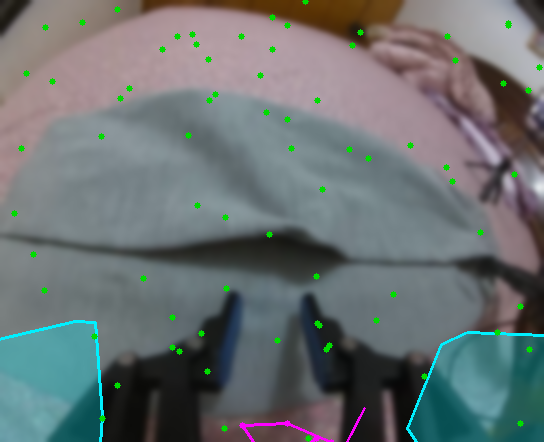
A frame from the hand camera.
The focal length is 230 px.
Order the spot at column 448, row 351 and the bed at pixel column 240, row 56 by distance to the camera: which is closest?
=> the spot at column 448, row 351
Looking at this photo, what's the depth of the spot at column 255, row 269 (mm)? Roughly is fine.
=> 140 mm
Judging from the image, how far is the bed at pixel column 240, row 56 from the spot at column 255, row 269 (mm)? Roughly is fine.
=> 438 mm
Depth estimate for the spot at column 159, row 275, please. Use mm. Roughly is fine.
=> 122 mm
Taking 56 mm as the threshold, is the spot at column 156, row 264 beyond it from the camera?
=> yes
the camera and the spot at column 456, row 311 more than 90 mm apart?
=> yes
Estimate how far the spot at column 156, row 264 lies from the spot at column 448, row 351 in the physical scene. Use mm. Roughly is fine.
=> 284 mm
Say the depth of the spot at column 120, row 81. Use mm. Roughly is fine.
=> 251 mm
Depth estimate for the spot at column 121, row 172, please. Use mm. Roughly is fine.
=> 145 mm
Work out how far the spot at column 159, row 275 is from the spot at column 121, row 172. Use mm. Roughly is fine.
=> 88 mm
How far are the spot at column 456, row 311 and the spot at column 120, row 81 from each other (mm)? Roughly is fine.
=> 544 mm
